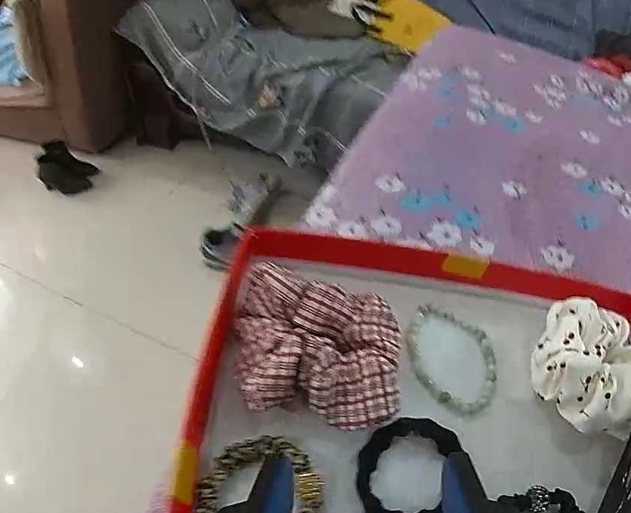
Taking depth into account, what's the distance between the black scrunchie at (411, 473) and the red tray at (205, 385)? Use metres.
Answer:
~0.106 m
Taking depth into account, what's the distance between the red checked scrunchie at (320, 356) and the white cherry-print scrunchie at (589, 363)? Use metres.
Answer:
~0.136 m
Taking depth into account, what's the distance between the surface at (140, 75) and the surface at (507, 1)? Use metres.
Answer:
~1.269 m
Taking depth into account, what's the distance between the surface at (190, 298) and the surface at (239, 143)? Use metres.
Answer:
~0.678 m
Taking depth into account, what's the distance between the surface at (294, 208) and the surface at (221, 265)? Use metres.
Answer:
~0.313 m
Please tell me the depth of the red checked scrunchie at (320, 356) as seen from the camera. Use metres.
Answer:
The depth is 0.203 m.
